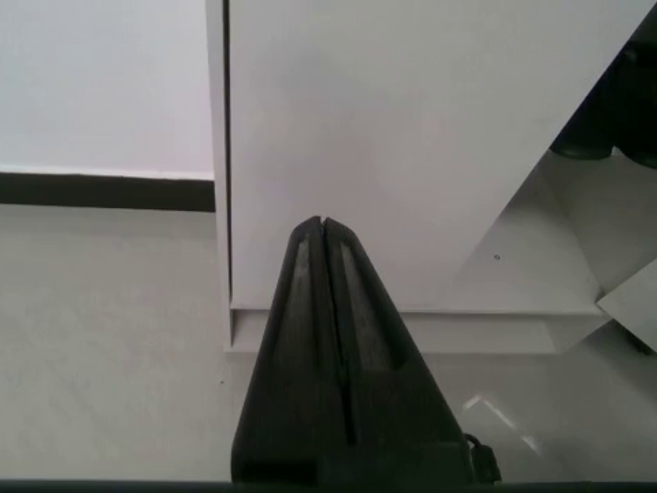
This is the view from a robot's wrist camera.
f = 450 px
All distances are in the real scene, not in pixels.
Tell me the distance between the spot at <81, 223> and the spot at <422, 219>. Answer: 56.7cm
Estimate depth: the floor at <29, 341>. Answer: 58.4cm
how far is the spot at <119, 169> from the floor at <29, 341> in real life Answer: 29.0cm
